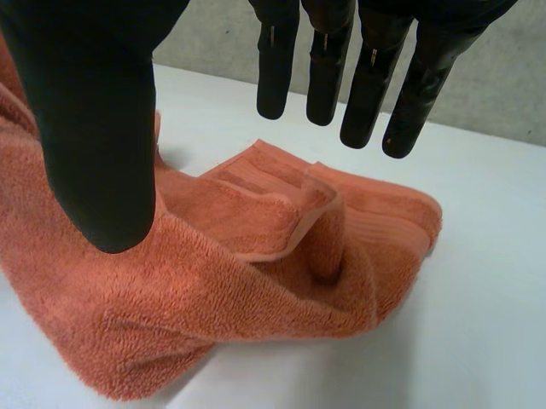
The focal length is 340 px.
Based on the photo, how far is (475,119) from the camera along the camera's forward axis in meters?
0.584

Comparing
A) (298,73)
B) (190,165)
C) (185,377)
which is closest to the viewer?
(185,377)

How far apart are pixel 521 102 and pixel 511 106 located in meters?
0.014

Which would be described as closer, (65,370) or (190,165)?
(65,370)

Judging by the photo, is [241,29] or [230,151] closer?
[230,151]

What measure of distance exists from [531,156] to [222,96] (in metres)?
0.542

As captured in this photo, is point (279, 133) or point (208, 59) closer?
point (279, 133)

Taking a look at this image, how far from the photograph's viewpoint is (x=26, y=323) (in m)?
0.243

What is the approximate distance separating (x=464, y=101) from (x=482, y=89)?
0.104 ft

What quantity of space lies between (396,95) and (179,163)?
0.427 metres

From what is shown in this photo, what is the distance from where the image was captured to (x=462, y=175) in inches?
18.12

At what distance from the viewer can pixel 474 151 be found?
52.7cm

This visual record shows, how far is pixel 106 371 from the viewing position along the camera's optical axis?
188mm

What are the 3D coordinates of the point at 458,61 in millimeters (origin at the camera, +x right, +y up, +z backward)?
(315, 234, -556)

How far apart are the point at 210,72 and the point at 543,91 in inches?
25.69

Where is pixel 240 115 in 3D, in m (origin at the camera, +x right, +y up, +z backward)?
(-0.051, 0.148, -0.576)

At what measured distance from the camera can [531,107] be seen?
53.8 centimetres

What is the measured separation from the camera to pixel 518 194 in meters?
0.431

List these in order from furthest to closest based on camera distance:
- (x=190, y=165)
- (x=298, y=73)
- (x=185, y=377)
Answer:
(x=298, y=73)
(x=190, y=165)
(x=185, y=377)

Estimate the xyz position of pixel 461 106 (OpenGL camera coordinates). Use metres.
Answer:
(0.336, 0.168, -0.584)

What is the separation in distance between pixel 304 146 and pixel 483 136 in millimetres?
334

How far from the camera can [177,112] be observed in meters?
0.566

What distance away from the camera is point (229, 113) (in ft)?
1.902
